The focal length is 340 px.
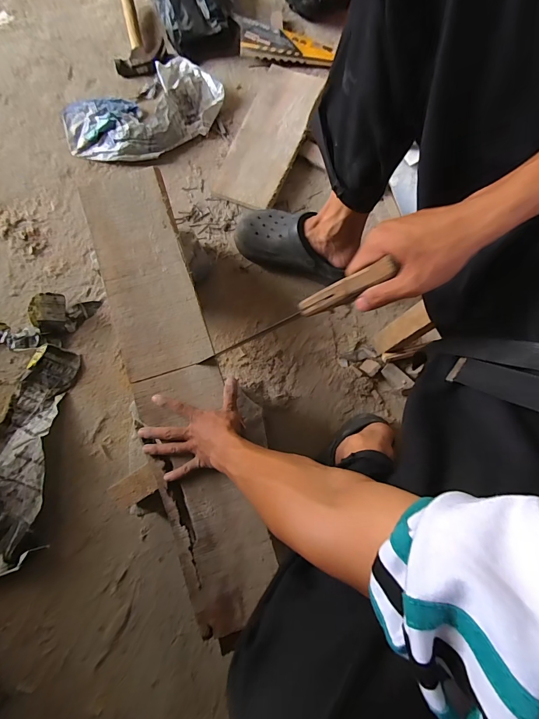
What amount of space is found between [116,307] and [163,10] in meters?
0.728

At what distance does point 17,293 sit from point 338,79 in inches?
28.72

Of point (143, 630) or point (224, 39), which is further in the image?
point (224, 39)

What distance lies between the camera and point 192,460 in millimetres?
539

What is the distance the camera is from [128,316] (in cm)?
57.5

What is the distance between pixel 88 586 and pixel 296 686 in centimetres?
61.4

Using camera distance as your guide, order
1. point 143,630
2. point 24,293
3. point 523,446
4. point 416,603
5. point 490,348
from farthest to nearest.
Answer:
point 24,293
point 143,630
point 490,348
point 523,446
point 416,603

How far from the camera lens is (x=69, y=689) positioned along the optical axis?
629mm

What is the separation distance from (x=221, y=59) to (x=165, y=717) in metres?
1.361

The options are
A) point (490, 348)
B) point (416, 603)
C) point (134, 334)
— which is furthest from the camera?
point (134, 334)

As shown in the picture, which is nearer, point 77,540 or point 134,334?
point 134,334

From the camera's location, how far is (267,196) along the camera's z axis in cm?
74.8

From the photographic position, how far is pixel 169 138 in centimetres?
76.9

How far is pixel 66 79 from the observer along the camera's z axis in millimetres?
819

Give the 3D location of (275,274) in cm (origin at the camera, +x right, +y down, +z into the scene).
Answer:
(1.2, -18.2, 74.0)

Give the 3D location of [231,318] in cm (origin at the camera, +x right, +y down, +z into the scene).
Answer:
(-8.0, -8.6, 72.4)

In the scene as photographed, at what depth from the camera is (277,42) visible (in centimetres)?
80.5

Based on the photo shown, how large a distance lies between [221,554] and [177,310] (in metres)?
0.399

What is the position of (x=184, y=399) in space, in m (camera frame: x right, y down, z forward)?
(-0.139, 0.065, 0.561)

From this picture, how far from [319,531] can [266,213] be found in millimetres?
623

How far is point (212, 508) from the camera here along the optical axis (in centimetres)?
54.9

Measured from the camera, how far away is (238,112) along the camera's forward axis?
0.816m

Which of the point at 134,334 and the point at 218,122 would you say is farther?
the point at 218,122
